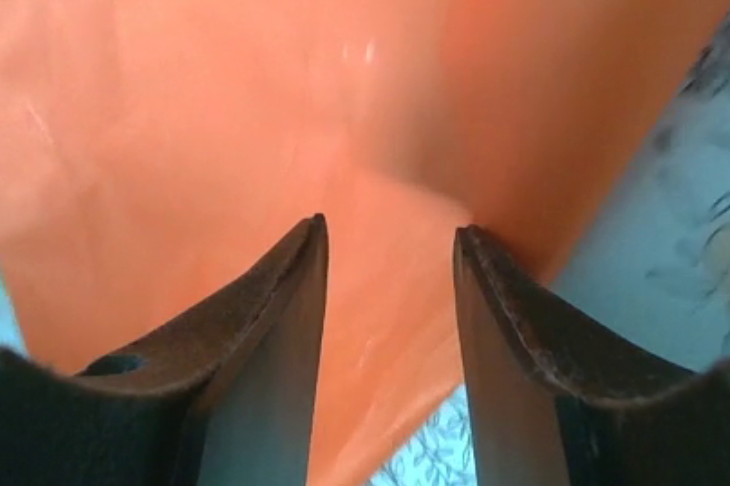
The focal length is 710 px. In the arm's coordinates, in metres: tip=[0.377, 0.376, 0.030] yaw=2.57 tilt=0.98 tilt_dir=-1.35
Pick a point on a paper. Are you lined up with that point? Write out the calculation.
Paper: at (387, 297)
Where the gripper would land if lowered vertically: (431, 226)
Gap right in the picture ≈ -0.017 m
Gap up in the picture ≈ -0.024 m
Picture right, in the arm's axes = (cos(yaw), sin(yaw)) = (cos(2.57), sin(2.57)) = (-0.841, 0.541)
Picture up, in the arm's axes = (-sin(yaw), cos(yaw)) = (-0.541, -0.841)
Move = gap right · picture right + gap up · picture up = -0.017 · (-0.841, 0.541) + (-0.024) · (-0.541, -0.841) = (0.027, 0.011) m
Goal = tip + move = (0.377, 0.376) + (0.027, 0.011) = (0.404, 0.387) m
Distance to move = √(0.027² + 0.011²) = 0.029 m
Lined up (within 0.02 m)? 0.029 ≥ 0.02, so no
